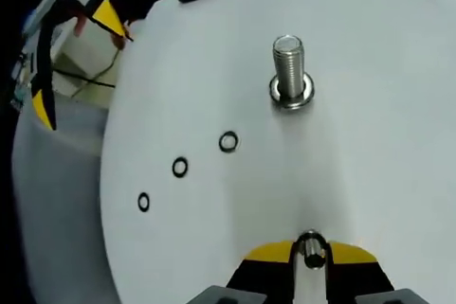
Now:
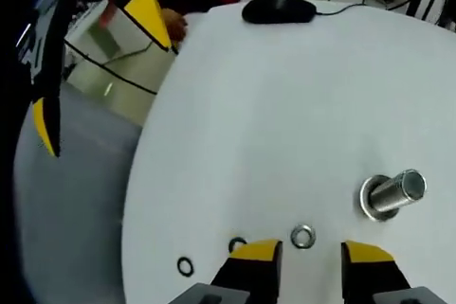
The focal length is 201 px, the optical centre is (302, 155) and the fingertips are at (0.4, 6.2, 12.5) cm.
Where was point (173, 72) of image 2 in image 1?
[128, 67]
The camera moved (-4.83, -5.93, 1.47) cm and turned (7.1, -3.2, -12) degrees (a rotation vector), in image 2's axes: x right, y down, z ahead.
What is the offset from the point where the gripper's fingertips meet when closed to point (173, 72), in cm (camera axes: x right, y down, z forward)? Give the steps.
In image 1: (128, 67)
Lens distortion: too large to triangulate
Depth by eye: about 21.3 cm
Right of the camera: about -17.3 cm
Down from the camera: about -11.3 cm
From the fingertips = (right, down, depth) - fingertips = (-17.3, -11.3, 21.3) - (0.4, 6.2, 12.5) = (-17.7, -17.5, 8.8) cm
Between the fingers? no
